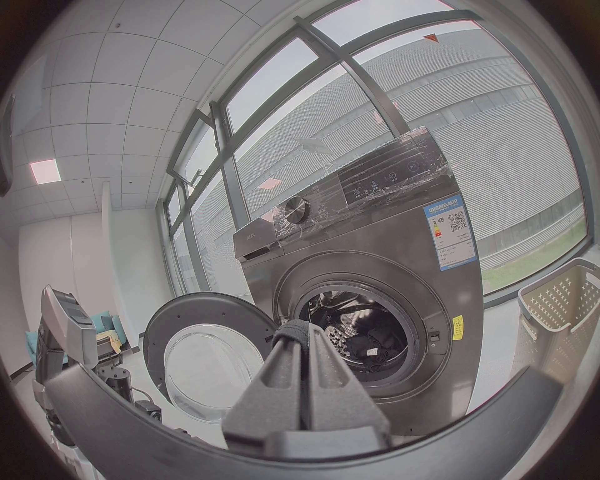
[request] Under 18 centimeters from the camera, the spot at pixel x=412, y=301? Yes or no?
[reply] No.
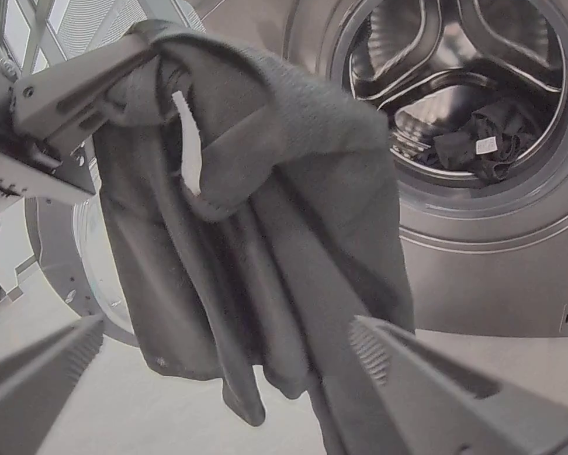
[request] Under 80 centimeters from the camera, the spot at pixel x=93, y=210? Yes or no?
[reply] Yes.
